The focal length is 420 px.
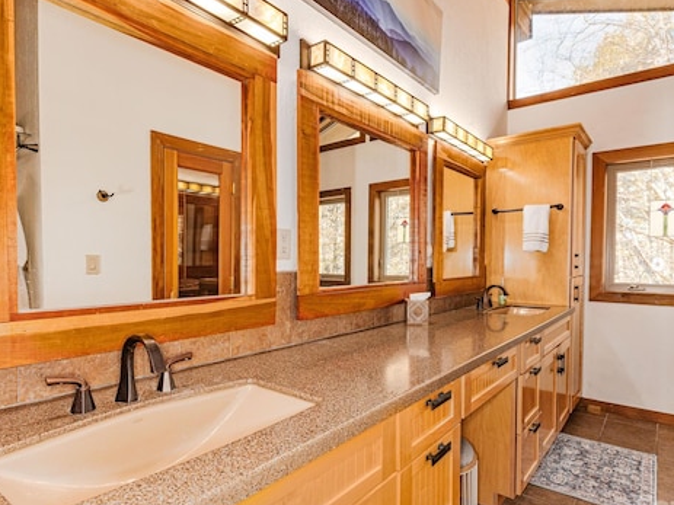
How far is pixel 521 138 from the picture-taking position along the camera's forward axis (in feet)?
10.6

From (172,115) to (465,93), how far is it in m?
2.41

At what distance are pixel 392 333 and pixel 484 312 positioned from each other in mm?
1087

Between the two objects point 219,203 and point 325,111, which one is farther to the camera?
point 325,111

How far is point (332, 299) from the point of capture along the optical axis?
1.79 metres

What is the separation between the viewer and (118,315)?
1.09 m

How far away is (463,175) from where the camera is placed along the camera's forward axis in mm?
3019

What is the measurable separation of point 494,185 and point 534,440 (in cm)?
190

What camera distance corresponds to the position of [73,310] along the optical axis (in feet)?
3.30

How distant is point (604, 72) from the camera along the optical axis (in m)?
3.56

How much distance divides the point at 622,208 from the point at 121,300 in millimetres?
3691

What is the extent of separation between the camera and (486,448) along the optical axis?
2.03 meters

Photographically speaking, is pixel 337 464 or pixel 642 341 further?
pixel 642 341

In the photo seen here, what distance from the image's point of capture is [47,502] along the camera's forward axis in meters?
0.68

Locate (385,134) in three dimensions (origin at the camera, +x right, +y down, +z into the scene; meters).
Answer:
(0.24, -0.59, 2.16)

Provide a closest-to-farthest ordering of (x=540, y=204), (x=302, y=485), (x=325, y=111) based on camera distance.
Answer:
(x=302, y=485) < (x=325, y=111) < (x=540, y=204)

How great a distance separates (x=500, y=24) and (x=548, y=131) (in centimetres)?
121

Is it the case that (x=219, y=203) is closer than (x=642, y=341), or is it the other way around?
(x=219, y=203)

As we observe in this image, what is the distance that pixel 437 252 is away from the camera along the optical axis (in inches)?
102

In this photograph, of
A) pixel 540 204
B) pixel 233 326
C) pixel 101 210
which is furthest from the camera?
pixel 540 204

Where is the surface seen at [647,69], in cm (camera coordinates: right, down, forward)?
(234, -138, 338)

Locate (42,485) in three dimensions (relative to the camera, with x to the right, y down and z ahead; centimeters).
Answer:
(-53, 42, 72)

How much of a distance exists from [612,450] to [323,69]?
2.89 meters
